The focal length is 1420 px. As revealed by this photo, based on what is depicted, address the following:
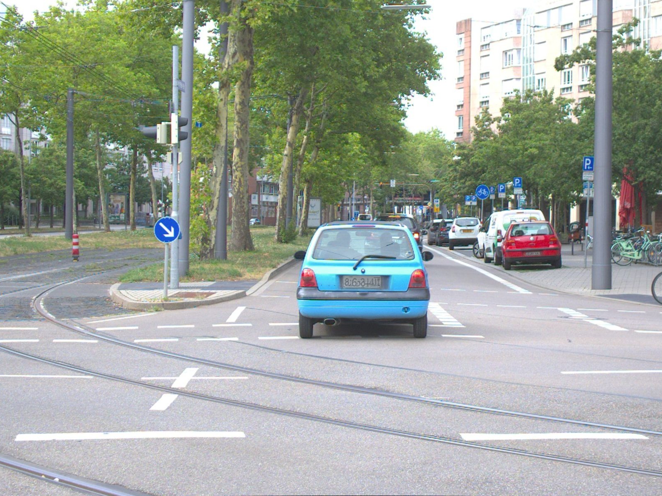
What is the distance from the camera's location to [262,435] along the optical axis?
10062 mm

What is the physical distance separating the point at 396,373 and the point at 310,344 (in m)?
2.69

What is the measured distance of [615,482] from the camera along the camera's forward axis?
838cm

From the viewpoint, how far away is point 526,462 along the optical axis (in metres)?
9.30

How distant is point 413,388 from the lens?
1292 centimetres

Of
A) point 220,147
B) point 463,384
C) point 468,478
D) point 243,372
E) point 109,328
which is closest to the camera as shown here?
point 468,478

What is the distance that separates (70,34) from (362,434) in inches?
2760

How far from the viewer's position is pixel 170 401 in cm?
1182

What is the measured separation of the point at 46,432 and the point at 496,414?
3.56 meters

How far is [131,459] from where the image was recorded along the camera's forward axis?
29.7ft

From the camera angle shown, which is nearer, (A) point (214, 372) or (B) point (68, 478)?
(B) point (68, 478)

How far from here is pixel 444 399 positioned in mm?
12207

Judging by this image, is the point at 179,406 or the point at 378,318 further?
the point at 378,318

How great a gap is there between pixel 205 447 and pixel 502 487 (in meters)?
2.28

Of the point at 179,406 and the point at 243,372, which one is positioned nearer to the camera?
the point at 179,406

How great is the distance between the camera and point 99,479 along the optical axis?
843 centimetres

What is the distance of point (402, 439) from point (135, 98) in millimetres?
69246

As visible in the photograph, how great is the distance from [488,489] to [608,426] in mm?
2919

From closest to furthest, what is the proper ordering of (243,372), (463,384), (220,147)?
1. (463,384)
2. (243,372)
3. (220,147)

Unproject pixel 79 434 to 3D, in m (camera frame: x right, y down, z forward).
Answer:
(-1.77, 1.30, 10.00)

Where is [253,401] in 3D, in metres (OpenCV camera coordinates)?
(-0.66, 1.30, 12.08)

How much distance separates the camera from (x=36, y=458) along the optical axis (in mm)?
9113

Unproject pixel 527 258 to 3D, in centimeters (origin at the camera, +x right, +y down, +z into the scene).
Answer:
(577, 29, 4155)
